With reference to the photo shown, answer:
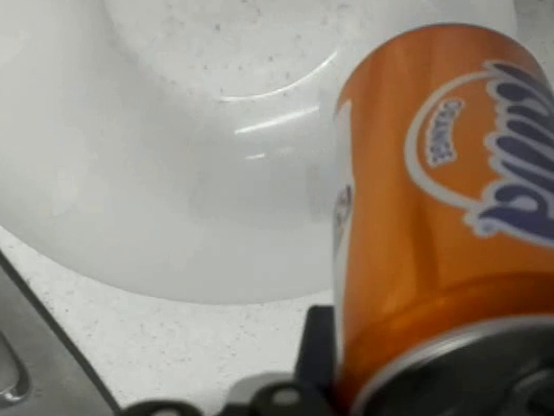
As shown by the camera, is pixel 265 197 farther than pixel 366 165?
Yes

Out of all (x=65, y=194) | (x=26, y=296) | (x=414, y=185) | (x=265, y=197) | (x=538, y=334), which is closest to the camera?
(x=538, y=334)

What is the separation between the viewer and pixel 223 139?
361mm

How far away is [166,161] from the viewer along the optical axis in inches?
14.13

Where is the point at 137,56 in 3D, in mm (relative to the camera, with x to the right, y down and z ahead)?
(-61, -66, 346)

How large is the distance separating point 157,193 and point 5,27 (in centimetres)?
9.1

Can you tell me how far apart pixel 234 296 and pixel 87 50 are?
0.400ft

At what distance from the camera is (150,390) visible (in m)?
0.50

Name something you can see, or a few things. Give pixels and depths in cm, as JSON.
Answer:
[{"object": "orange can", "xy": [494, 251], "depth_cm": 12.2}]

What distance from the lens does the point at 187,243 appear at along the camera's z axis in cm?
33.8

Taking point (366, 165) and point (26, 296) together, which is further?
point (26, 296)

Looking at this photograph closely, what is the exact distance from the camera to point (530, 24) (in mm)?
335

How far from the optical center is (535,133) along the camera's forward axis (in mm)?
150

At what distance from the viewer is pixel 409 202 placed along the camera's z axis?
5.51 inches

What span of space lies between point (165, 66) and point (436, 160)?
22.5 cm

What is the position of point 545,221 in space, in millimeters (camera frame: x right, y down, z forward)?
(46, 2, 127)

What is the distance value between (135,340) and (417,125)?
1.156 feet

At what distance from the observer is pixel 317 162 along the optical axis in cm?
34.9
